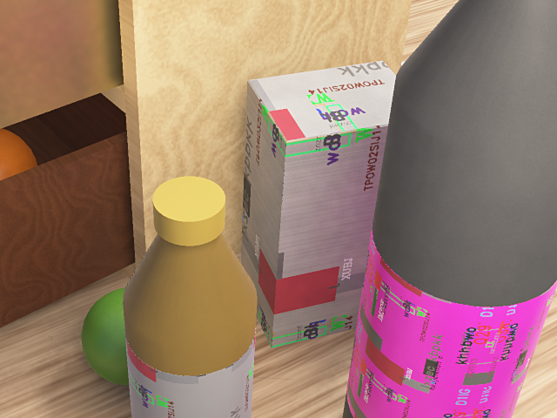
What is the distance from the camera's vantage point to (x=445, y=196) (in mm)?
354

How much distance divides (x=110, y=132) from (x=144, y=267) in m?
0.25

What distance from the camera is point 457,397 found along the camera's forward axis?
1.381 feet

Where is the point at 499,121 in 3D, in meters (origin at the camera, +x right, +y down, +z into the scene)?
(0.081, -0.032, 0.332)

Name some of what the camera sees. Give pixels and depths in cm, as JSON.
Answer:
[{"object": "box", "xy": [312, 194], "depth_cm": 49.3}]

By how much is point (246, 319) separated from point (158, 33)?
0.17 meters

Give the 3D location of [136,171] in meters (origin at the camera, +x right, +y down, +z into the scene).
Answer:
(-0.083, -0.022, 0.530)

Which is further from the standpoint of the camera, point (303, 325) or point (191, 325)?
point (303, 325)

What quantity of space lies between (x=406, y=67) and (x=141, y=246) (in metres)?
0.26

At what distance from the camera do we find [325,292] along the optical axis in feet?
1.80

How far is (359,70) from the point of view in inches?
20.56

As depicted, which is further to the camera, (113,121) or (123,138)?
(113,121)

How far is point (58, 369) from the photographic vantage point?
542mm

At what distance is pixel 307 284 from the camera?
1.763ft

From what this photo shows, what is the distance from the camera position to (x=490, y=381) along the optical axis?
417mm

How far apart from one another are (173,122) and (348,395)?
0.598 ft

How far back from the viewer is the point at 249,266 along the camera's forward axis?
1.897ft

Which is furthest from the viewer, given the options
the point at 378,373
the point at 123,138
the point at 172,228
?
the point at 123,138
